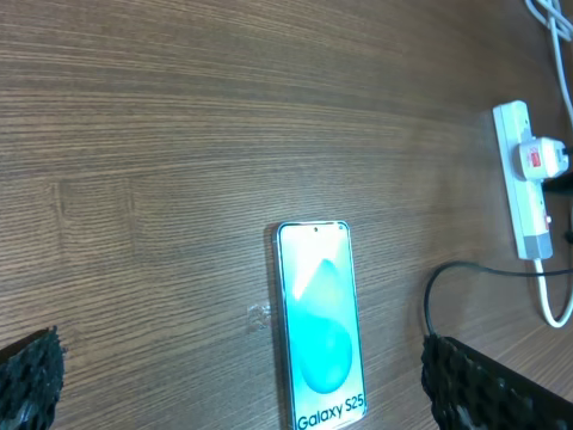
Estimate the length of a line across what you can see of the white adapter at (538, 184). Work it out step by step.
Physical size ≈ 19.8 cm
Endpoints: (524, 103), (551, 256)
Size in pixels = √((551 − 524)² + (256 − 103)²) = 155 px
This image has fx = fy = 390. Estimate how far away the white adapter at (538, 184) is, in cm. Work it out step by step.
Depth = focal length × physical size / size in pixels = 390 × 19.8 / 155 = 49.8 cm
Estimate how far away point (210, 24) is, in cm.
26.3
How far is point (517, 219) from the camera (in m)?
0.486
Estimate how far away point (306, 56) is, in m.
0.312
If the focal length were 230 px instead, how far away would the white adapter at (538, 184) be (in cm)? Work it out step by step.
Depth = focal length × physical size / size in pixels = 230 × 19.8 / 155 = 29.4 cm
